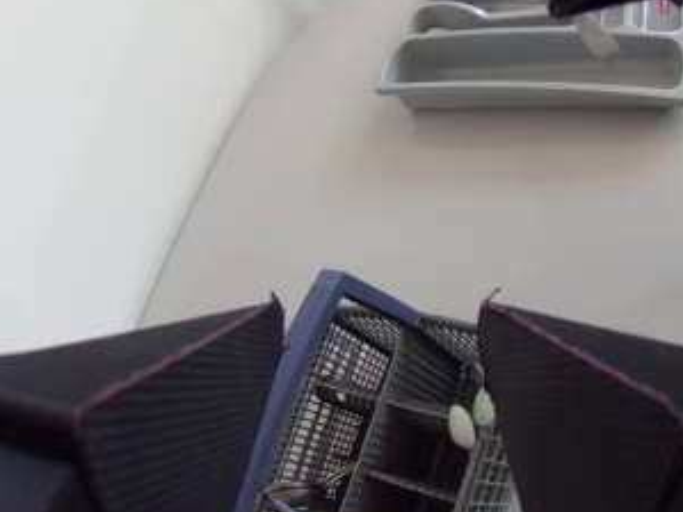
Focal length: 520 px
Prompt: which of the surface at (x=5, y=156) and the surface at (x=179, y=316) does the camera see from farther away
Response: The surface at (x=179, y=316)

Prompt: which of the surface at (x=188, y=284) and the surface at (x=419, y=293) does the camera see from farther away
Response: The surface at (x=188, y=284)

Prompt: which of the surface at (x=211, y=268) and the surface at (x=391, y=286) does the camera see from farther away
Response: The surface at (x=211, y=268)

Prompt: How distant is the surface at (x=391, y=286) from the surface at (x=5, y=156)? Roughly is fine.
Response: ~20 inches

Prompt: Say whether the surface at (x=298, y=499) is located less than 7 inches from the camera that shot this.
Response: Nope

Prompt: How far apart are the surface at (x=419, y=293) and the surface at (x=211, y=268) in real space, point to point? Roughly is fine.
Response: ~13 inches

